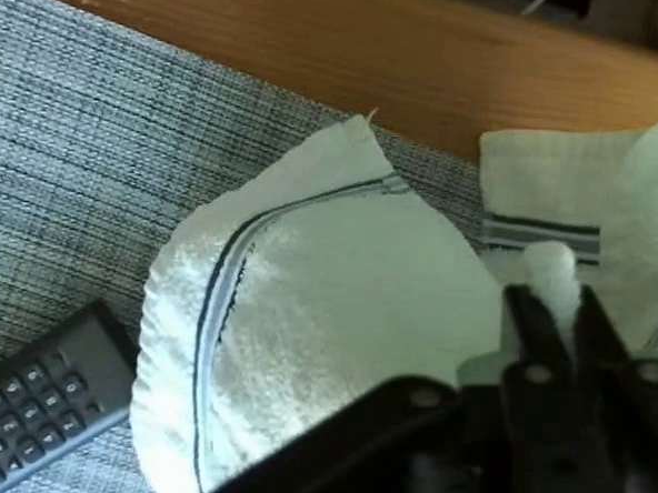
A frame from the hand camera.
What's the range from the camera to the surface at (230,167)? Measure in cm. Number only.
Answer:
38.0
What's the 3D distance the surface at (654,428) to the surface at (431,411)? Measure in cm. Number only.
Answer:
3.1
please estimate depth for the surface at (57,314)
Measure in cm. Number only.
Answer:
38.4
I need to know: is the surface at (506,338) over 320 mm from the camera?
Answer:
No.
